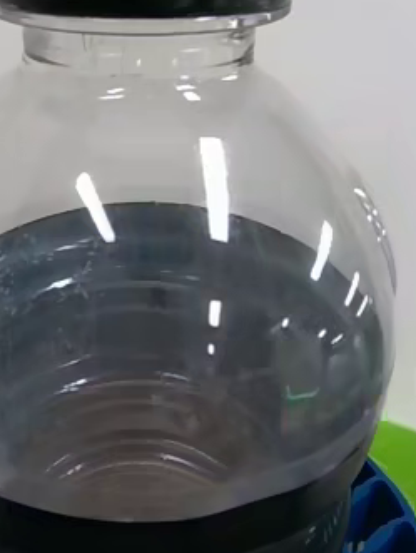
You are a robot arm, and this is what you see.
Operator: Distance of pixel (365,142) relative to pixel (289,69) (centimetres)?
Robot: Somewhere around 8.6 cm.
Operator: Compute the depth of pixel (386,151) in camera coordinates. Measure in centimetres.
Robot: Its depth is about 50.2 cm.
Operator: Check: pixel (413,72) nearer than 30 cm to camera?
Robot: No.
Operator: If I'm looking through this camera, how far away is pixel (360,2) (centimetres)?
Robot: The camera is 45.2 cm from pixel (360,2).
